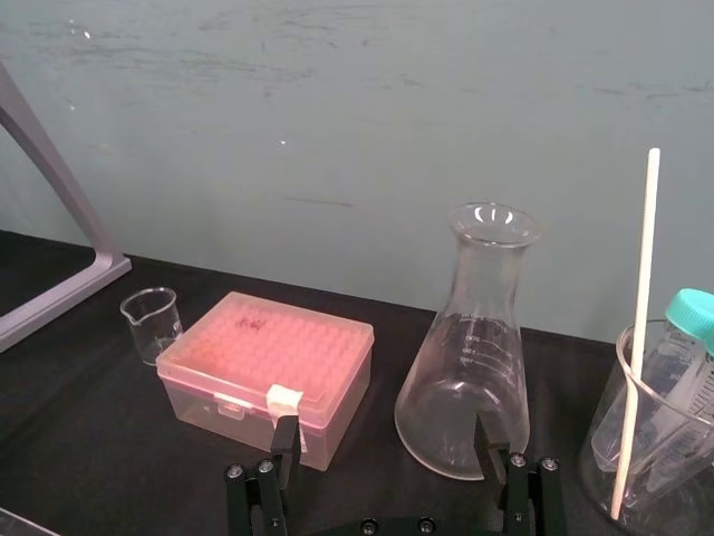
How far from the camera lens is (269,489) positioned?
142mm

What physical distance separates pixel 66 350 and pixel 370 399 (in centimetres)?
25.3

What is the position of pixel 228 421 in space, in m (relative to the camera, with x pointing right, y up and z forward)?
(-0.082, -0.091, 0.271)

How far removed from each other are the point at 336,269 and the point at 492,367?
0.529 metres

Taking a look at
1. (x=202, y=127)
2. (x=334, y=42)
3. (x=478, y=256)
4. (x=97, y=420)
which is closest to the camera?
(x=478, y=256)

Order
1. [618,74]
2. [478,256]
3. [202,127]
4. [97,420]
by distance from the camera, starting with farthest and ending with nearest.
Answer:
[202,127]
[618,74]
[97,420]
[478,256]

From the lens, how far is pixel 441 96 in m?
0.550

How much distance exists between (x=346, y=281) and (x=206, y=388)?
1.644 ft

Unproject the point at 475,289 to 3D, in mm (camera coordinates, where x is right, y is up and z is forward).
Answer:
(57, -7, 219)

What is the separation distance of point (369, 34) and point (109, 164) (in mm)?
532

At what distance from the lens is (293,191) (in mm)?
691

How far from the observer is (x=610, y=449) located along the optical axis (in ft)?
0.758

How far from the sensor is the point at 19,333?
36.0 centimetres

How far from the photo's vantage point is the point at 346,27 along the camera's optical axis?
544 millimetres

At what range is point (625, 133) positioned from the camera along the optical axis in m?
0.504

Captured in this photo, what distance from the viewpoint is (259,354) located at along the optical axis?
0.278m

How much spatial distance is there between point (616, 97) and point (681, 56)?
0.065 meters

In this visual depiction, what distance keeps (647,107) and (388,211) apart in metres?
0.340

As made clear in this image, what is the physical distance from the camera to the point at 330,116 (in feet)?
1.997

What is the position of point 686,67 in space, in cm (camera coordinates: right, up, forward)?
(34.0, 21.7, 45.5)

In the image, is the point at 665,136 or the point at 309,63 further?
the point at 309,63

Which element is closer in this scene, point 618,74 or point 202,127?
point 618,74

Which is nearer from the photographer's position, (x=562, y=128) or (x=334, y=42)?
(x=562, y=128)
